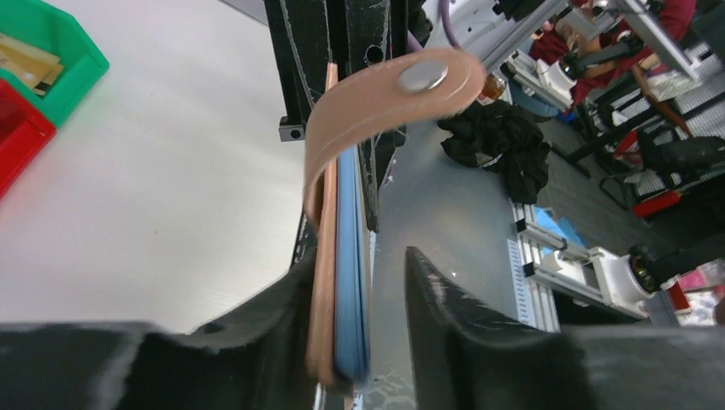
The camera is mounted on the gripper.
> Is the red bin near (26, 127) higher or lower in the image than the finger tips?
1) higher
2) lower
1)
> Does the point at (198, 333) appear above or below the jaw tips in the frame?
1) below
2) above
1)
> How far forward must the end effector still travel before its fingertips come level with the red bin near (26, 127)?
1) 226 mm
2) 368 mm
1)
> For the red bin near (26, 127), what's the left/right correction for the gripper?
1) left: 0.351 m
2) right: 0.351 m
1)
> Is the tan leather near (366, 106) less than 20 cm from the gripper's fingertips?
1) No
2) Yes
2)
